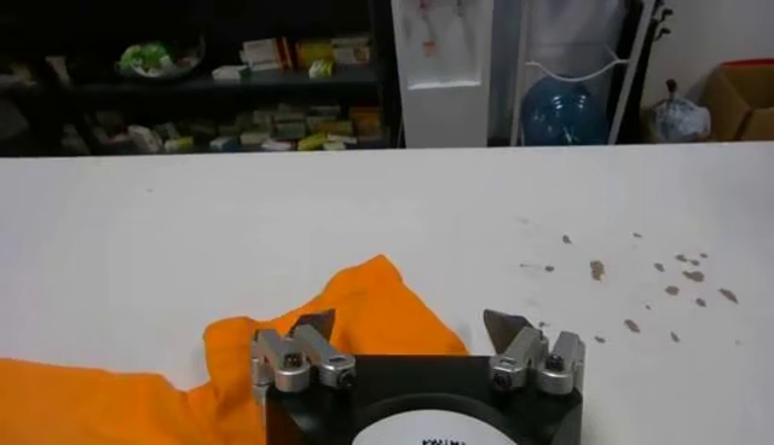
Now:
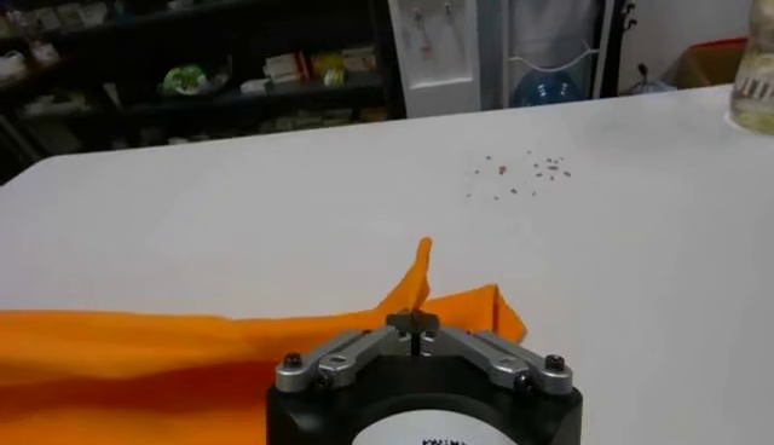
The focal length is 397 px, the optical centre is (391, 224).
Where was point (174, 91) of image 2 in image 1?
[134, 71]
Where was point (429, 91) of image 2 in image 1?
[430, 93]
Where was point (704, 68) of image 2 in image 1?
[741, 90]
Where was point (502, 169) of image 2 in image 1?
[598, 272]
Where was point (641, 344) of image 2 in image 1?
out of view
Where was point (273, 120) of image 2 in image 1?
[250, 112]
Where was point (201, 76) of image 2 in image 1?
[165, 57]
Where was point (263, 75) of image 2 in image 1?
[239, 61]
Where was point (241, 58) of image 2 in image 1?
[214, 40]
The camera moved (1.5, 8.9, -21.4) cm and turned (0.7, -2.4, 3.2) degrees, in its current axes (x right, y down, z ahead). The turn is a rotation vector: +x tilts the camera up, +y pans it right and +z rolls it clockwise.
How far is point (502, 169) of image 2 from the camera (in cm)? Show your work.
Same point in image 1: (598, 272)
Lens distortion: small
Corrected for the turn = (598, 272) rotated by (-0.7, 2.4, -3.2) degrees = (623, 266)
Parallax in x = 623 - 502 = 121 px
Pixels from centre = 623 - 391 = 232 px
Depth = (focal length * move right - pixels from centre * move ahead) / parallax = (397 * 1.5 - 232 * (-21.4)) / 121 = (595.5 - (-4964.8)) / 121 = 5560.3 / 121 = 46.0 cm
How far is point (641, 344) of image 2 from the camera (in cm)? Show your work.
Same point in image 1: out of view, so can't triangulate
Estimated depth: about 27.6 cm
